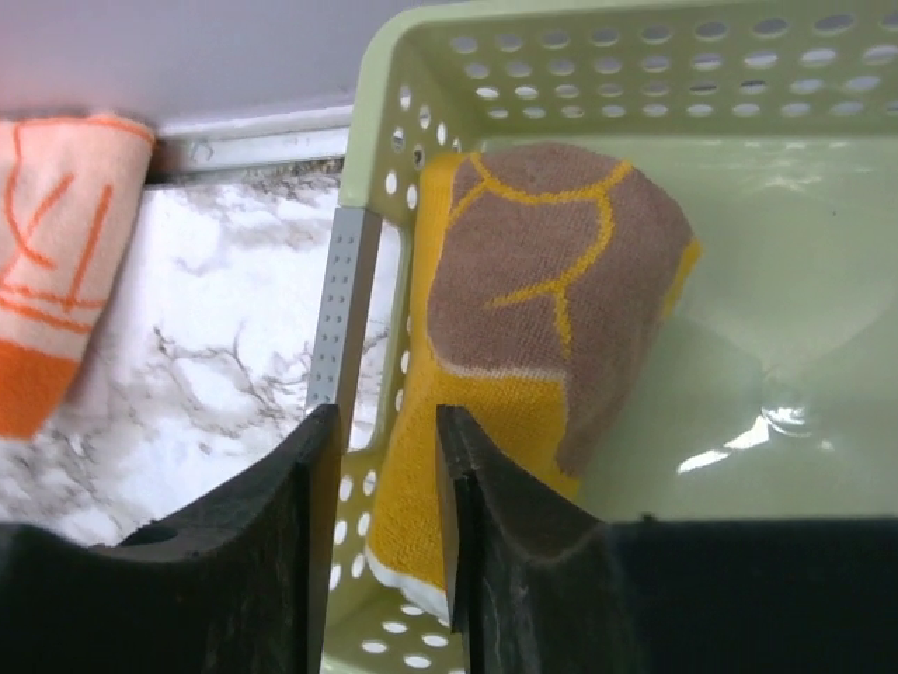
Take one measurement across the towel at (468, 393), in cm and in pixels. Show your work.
Actual span ≈ 14.1 cm
Endpoints: (376, 575), (592, 153)
Span in pixels = √((592 − 376)² + (575 − 153)²) = 474 px
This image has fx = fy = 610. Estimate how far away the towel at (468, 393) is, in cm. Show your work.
Distance = focal length × actual span / span in pixels = 610 × 14.1 / 474 = 18.1 cm
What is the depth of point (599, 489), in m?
0.23
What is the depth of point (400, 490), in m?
0.19
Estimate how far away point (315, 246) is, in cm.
29.3
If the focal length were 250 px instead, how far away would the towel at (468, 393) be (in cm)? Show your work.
Distance = focal length × actual span / span in pixels = 250 × 14.1 / 474 = 7.4 cm
